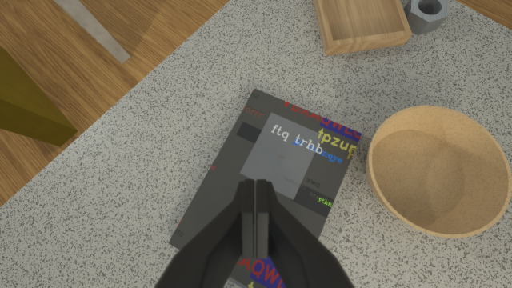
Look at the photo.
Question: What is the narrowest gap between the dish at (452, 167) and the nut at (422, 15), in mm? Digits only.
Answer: 108

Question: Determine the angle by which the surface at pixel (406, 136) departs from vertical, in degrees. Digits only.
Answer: 90

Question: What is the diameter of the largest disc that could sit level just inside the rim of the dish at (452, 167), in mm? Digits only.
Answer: 107

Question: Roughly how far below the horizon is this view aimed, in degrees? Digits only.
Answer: 74

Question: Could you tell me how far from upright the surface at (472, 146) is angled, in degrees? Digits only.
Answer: 17

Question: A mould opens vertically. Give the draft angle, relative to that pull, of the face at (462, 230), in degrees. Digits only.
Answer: 16

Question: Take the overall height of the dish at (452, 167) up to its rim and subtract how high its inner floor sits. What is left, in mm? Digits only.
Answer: 32

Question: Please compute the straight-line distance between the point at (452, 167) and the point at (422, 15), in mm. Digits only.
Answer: 165

